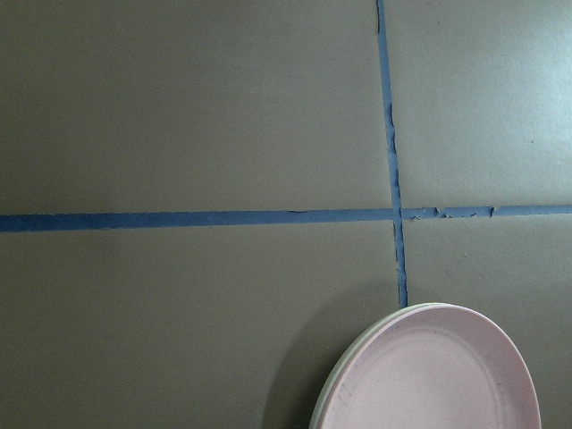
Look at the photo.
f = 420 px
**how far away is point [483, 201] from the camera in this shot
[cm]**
About 41.6 centimeters.

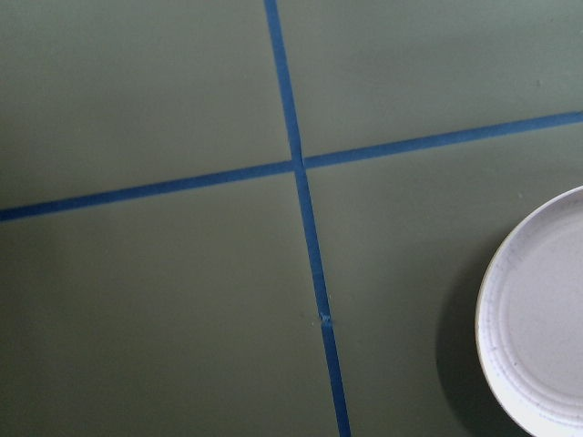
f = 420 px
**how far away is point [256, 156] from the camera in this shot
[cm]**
About 35.1 centimeters.

